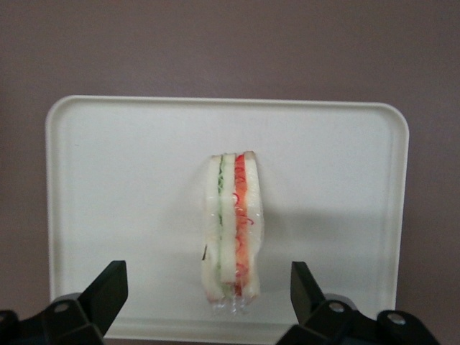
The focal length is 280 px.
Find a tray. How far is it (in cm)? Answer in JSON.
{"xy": [116, 180], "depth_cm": 30.3}
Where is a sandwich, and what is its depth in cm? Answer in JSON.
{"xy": [233, 224], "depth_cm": 23.2}
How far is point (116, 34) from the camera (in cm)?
29.4
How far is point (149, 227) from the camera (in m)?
0.31
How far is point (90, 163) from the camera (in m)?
0.30
